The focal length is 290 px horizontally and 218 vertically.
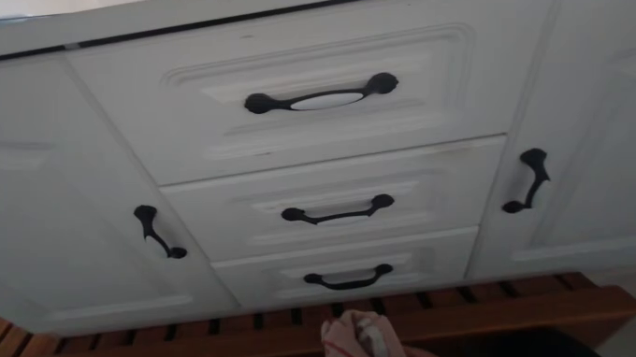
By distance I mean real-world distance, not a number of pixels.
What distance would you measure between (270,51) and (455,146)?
247mm

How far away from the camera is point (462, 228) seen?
19.59 inches

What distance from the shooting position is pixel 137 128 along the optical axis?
25.2 cm

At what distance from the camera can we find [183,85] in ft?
0.73

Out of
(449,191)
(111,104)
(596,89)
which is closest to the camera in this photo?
(111,104)

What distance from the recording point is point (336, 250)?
49.3cm

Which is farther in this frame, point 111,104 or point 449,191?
point 449,191

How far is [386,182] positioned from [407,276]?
0.31 m

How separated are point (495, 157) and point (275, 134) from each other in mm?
264

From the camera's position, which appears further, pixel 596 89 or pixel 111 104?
pixel 596 89

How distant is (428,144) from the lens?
13.19 inches

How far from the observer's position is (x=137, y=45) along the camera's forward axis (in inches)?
7.20

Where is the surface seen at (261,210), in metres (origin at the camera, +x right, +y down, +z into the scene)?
(-0.073, 0.051, 0.385)

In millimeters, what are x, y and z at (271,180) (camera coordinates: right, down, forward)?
(-55, 2, 343)

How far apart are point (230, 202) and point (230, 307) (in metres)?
0.36

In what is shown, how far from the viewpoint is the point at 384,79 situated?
0.805ft

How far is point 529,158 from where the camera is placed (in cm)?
38.0

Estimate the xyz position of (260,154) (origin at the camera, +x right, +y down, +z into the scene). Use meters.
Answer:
(-0.060, -0.033, 0.299)

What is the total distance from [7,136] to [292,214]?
0.32 m

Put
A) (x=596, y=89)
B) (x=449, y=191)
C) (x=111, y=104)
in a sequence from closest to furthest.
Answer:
(x=111, y=104) < (x=596, y=89) < (x=449, y=191)

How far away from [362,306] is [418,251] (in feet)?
0.83

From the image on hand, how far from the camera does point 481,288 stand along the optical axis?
71.9cm

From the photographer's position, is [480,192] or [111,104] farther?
[480,192]
